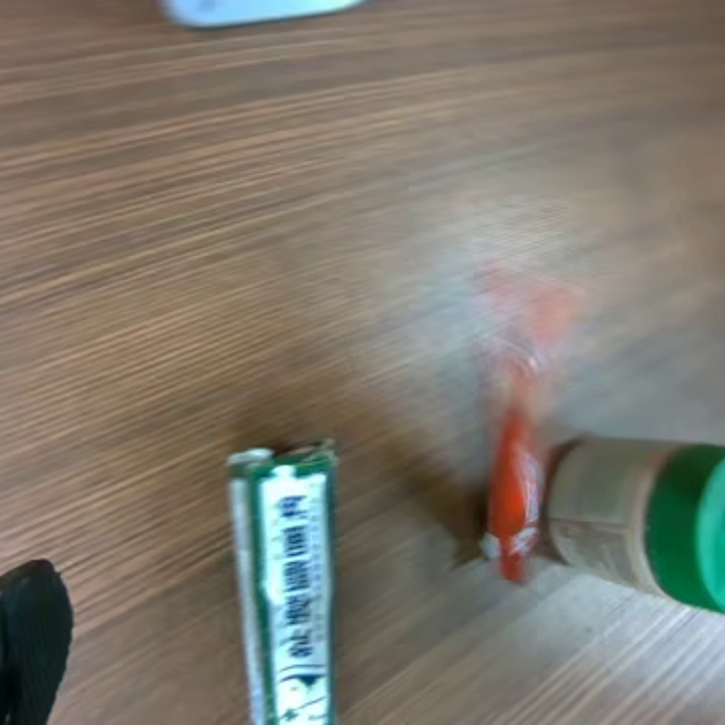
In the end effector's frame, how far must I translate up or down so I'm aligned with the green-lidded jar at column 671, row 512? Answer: Down: 8.9 cm.
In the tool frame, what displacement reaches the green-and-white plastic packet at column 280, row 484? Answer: Left: 4.2 cm, down: 5.8 cm and forward: 10.4 cm.
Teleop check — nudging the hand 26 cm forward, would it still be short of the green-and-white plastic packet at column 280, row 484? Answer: Nope.
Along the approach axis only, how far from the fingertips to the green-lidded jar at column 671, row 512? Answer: Approximately 12.9 cm.
